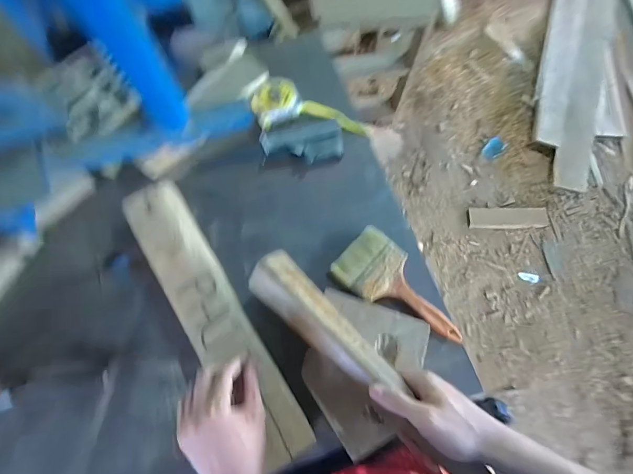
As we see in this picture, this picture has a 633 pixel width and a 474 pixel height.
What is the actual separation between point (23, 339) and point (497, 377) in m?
1.248

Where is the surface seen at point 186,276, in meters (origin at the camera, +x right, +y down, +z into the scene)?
(-0.171, 0.052, 0.463)

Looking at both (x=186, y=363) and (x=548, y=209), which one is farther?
(x=548, y=209)

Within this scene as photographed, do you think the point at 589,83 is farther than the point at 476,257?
Yes

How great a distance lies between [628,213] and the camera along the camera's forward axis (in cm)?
137.2

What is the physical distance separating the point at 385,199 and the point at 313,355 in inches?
9.99

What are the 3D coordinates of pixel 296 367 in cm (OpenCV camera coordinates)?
(-2.6, 17.1, 46.2)

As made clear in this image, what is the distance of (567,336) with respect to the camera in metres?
1.211

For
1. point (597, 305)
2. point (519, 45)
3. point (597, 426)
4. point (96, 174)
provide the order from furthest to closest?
point (519, 45)
point (597, 305)
point (597, 426)
point (96, 174)

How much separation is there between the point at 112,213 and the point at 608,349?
1.532 metres

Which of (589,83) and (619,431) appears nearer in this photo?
(619,431)

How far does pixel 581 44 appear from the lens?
1.563 meters

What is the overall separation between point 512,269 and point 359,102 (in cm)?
88.0

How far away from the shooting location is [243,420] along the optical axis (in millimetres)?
369

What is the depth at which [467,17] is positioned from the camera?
5.067ft

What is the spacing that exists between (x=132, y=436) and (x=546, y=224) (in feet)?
4.791

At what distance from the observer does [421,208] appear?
1369 millimetres

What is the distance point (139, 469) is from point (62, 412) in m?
0.120

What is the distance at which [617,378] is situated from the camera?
1.173 meters

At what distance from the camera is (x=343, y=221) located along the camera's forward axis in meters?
0.524

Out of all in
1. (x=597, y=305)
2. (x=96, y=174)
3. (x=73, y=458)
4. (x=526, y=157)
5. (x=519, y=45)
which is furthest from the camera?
(x=519, y=45)

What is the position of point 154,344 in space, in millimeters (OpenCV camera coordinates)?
(-218, 145, 474)

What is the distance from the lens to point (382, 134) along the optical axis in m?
1.398
